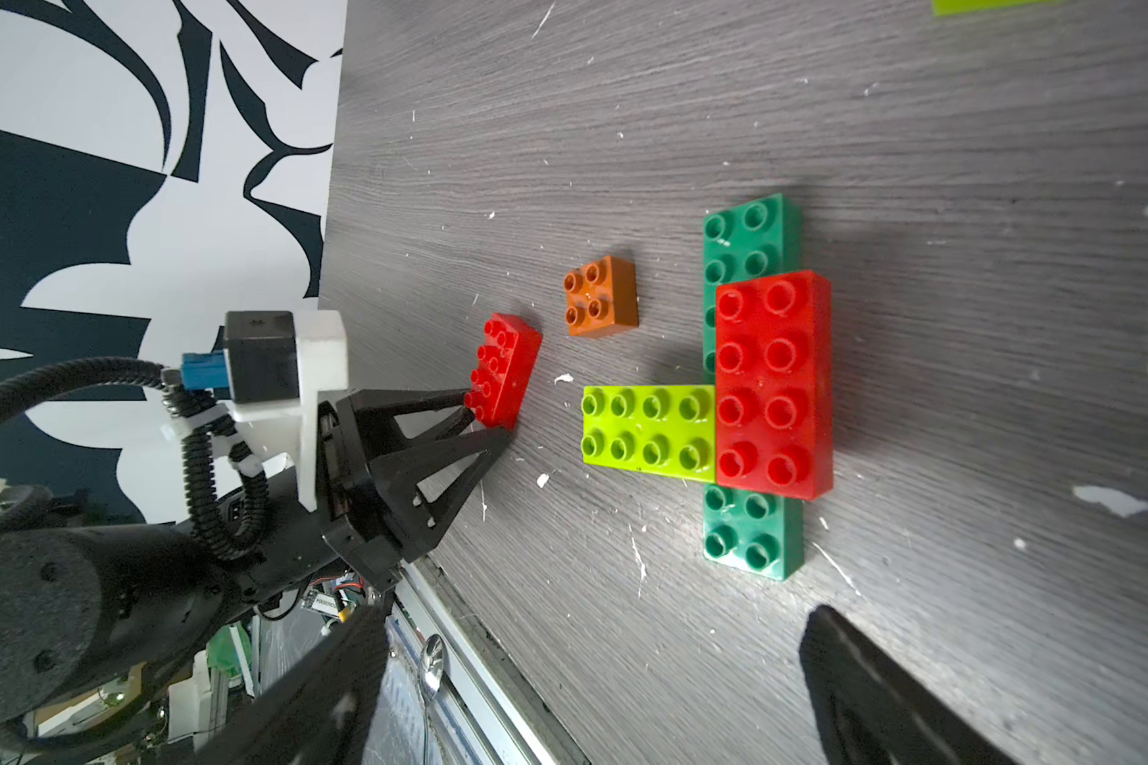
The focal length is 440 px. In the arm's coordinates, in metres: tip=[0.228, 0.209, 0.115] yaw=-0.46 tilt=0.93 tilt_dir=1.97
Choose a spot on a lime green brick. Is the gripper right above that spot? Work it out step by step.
Lime green brick: at (646, 431)
Going straight down, the gripper lands at: (776, 546)
Error right in the picture ~ -0.042 m
Error up in the picture ~ 0.036 m
Picture right, in the arm's axes = (cos(yaw), sin(yaw)) = (cos(-0.46), sin(-0.46)) = (0.896, -0.444)
Picture up, in the arm's axes = (-sin(yaw), cos(yaw)) = (0.444, 0.896)
Move = error right * picture right + error up * picture up = -0.042 * (0.896, -0.444) + 0.036 * (0.444, 0.896) = (-0.022, 0.051) m
New position = tip + move = (0.228, 0.209) + (-0.022, 0.051) = (0.206, 0.260) m
Distance to move = sqrt((-0.022)**2 + 0.051**2) = 0.056 m
Lined up (within 0.02 m)? 0.056 >= 0.02, so no
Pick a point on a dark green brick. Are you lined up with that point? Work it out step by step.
Dark green brick: at (751, 529)
Going straight down, the gripper lands at: (776, 546)
Error right in the picture ~ -0.009 m
Error up in the picture ~ 0.003 m
Picture right, in the arm's axes = (cos(yaw), sin(yaw)) = (cos(-0.46), sin(-0.46)) = (0.896, -0.444)
Picture up, in the arm's axes = (-sin(yaw), cos(yaw)) = (0.444, 0.896)
Move = error right * picture right + error up * picture up = -0.009 * (0.896, -0.444) + 0.003 * (0.444, 0.896) = (-0.007, 0.007) m
New position = tip + move = (0.228, 0.209) + (-0.007, 0.007) = (0.221, 0.216) m
Distance to move = sqrt((-0.007)**2 + 0.007**2) = 0.010 m
Lined up (within 0.02 m)? 0.010 < 0.02, so yes
